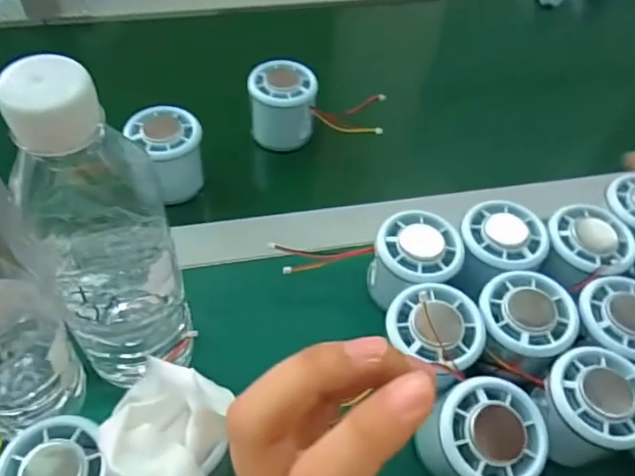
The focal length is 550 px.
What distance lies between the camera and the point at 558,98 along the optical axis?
3.495ft

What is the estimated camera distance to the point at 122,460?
0.840ft

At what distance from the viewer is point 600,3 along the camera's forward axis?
0.722 metres

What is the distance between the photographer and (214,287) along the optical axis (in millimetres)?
369

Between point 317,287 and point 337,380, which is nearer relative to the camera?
point 337,380

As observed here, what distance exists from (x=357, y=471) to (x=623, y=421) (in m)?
0.229

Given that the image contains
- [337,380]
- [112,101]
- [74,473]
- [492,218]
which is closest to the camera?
[337,380]

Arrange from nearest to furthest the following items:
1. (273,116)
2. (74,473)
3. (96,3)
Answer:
(74,473) → (273,116) → (96,3)

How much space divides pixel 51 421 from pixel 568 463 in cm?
30.1

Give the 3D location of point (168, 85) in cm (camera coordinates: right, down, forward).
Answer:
(-19.3, -19.8, 70.9)

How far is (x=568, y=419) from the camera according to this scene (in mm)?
309

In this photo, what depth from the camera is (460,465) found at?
0.286 meters

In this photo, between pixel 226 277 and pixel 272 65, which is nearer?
pixel 226 277

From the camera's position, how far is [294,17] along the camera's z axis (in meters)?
1.097

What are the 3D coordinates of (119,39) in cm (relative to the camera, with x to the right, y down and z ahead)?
(-24.0, -24.0, 65.8)

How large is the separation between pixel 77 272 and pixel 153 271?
3.2cm

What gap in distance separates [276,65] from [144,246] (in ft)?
0.928

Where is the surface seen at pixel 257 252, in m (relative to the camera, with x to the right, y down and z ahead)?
(-0.041, 0.010, 0.377)

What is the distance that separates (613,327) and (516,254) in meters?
0.070

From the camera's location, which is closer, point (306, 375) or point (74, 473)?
point (306, 375)

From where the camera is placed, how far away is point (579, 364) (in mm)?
327

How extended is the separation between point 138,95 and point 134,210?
0.514 meters

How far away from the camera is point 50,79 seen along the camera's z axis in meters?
0.184
